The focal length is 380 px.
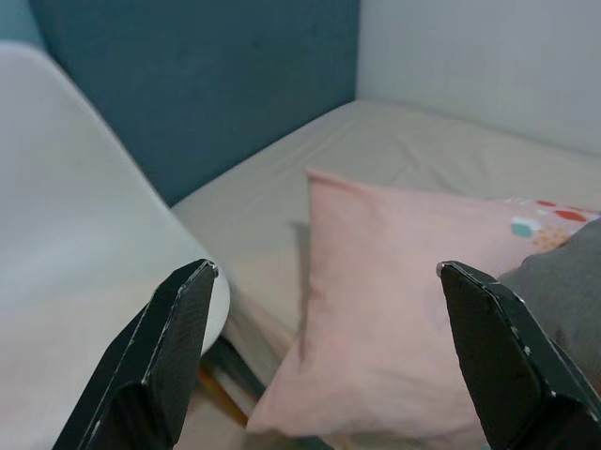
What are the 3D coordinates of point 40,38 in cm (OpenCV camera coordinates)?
(-42.9, -30.2, 63.1)

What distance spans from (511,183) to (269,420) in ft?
2.277

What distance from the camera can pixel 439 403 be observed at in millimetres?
387

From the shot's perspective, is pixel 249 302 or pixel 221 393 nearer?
pixel 249 302

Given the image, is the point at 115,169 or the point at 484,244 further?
the point at 115,169

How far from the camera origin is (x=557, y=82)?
90.5 centimetres

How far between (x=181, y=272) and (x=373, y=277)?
0.399m

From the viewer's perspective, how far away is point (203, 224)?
79.4cm

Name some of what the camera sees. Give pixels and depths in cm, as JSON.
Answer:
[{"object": "pink pillow", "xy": [403, 309], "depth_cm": 43.7}]

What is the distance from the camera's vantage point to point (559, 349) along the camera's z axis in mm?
72

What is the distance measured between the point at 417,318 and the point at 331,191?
242mm

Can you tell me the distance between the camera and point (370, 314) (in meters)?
0.443

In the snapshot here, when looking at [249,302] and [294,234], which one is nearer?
[249,302]

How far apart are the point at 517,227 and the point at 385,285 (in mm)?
195

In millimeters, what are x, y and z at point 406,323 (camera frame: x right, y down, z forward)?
(115, 113, 426)

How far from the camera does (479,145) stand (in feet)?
3.188

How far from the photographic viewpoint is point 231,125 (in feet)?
2.975

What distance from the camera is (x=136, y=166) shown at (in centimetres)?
74.4
